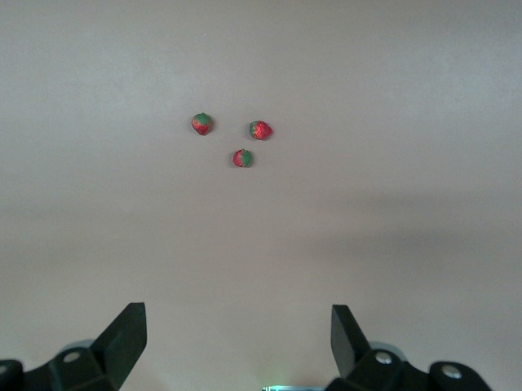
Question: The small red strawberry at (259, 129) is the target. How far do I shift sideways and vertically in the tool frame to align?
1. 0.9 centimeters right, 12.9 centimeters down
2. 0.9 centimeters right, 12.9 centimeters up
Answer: 2. 0.9 centimeters right, 12.9 centimeters up

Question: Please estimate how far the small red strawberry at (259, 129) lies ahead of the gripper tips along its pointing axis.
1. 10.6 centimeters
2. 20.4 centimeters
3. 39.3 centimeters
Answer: 3. 39.3 centimeters

